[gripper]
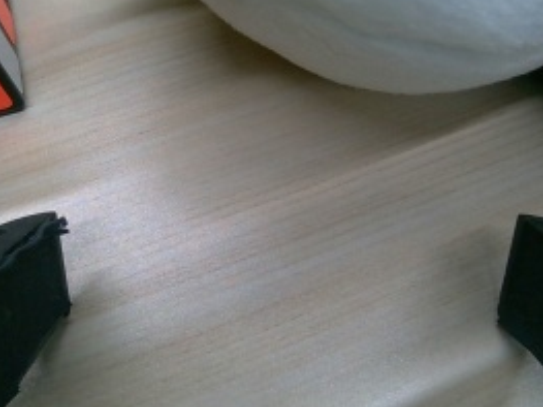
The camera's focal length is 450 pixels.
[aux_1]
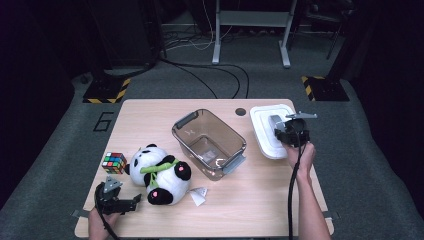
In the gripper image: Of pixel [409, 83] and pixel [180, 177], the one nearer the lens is pixel [409, 83].
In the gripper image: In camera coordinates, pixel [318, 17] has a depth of seven centimetres.
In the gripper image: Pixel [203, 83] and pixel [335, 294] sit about seven centimetres from each other.
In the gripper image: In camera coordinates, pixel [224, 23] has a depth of thirteen centimetres.
